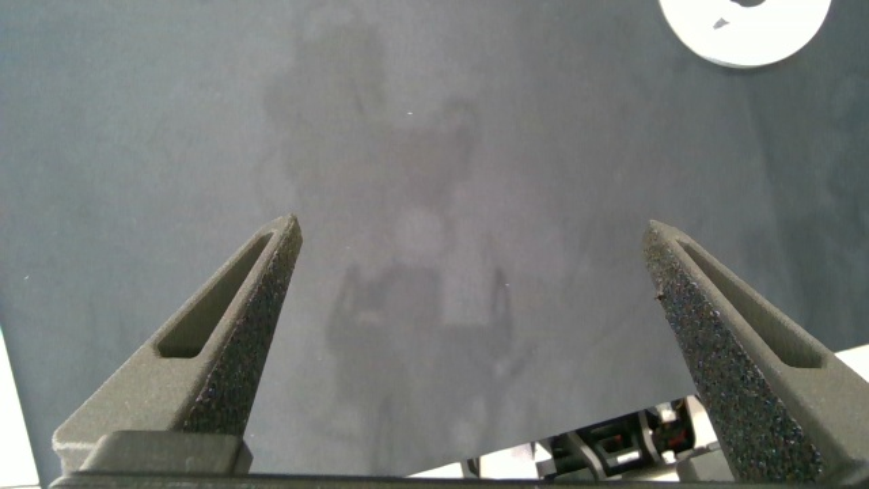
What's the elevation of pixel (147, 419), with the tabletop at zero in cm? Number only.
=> 25.7
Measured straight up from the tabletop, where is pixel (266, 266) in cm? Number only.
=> 22.3
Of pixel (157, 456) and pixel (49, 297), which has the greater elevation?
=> pixel (157, 456)
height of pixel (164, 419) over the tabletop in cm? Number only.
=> 25.8
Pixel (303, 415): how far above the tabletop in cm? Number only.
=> 0.0
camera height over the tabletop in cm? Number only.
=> 32.6
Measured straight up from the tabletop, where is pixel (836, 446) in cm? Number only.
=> 26.6
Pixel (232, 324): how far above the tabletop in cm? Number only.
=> 23.9
